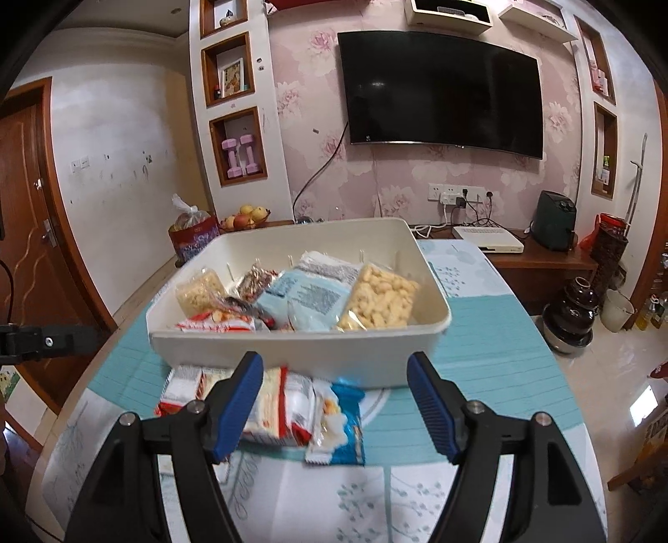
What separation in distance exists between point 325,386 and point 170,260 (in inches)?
100.50

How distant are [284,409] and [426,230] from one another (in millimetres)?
1266

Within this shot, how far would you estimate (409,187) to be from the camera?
1.248m

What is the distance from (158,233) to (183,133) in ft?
3.823

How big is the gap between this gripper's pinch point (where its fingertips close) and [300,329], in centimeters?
12.8

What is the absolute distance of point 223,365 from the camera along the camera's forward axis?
22.7 centimetres

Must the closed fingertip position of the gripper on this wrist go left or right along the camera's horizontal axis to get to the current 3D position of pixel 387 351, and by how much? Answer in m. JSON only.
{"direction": "right", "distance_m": 0.042}

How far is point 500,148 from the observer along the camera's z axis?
3.195 feet

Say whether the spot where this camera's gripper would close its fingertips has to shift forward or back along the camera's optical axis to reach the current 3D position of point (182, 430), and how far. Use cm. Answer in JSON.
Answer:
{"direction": "back", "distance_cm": 6.9}

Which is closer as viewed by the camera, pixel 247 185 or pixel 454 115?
pixel 454 115

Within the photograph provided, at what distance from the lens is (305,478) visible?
6.66 inches

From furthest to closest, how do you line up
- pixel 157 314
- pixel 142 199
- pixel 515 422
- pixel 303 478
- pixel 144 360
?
1. pixel 142 199
2. pixel 144 360
3. pixel 157 314
4. pixel 303 478
5. pixel 515 422

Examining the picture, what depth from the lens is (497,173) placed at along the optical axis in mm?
1102

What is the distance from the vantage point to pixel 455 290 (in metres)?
0.358

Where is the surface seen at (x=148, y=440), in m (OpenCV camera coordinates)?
(-0.062, 0.051, 0.056)

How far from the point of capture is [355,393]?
0.225m

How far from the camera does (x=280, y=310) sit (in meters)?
0.291

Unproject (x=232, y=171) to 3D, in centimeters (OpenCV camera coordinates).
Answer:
(-56.4, -63.9, 122.5)

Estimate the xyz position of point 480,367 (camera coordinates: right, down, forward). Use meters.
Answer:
(0.161, 0.088, 0.238)

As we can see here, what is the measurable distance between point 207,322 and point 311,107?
1252 millimetres

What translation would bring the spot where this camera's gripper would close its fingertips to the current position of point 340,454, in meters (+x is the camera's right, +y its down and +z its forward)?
(0.004, 0.096, 0.043)

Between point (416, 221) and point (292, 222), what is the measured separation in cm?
67.9

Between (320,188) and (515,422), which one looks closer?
(515,422)

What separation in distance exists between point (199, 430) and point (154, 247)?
2521 millimetres

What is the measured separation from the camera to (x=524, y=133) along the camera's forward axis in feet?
2.893

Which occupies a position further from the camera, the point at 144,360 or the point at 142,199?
the point at 142,199

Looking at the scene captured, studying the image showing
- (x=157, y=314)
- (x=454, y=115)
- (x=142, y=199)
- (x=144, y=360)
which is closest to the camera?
(x=157, y=314)
